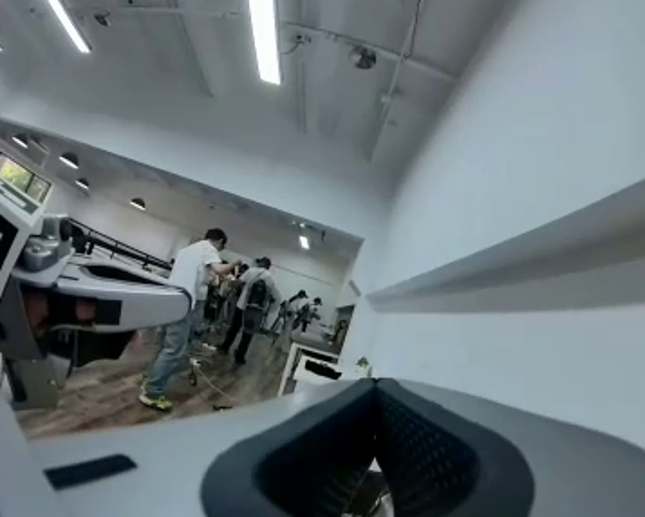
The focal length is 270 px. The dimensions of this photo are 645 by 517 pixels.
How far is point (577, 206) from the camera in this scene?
36.7 centimetres

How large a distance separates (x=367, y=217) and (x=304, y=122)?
1.389 m

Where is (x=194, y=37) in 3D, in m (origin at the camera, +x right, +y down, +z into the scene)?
(-1.503, -2.342, 2.404)

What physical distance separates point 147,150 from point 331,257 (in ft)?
11.500

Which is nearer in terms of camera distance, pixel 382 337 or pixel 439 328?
pixel 439 328

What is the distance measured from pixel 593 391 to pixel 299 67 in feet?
10.123

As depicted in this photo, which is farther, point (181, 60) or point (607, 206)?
point (181, 60)

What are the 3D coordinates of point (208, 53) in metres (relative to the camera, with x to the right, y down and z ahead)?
(-1.379, -2.260, 2.602)

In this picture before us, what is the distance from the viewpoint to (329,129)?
10.114 ft

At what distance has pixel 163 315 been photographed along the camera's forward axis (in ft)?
0.677

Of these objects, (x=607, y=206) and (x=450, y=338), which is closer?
(x=607, y=206)

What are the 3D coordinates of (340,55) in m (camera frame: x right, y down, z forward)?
(0.089, -1.732, 1.998)

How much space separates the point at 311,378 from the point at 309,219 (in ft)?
6.151

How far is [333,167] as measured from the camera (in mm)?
3235

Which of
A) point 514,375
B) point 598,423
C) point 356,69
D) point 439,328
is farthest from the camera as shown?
point 356,69

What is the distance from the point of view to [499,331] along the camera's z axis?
73.4 centimetres

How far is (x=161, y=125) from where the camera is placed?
3340 mm

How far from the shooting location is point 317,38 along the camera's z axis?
1.902m

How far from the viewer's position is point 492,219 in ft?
2.286

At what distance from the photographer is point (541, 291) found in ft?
1.953

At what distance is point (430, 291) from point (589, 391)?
109.4cm

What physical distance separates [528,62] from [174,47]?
3833 millimetres

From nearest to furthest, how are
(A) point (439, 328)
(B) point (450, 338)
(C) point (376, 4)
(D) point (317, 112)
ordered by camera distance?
(B) point (450, 338) → (A) point (439, 328) → (C) point (376, 4) → (D) point (317, 112)
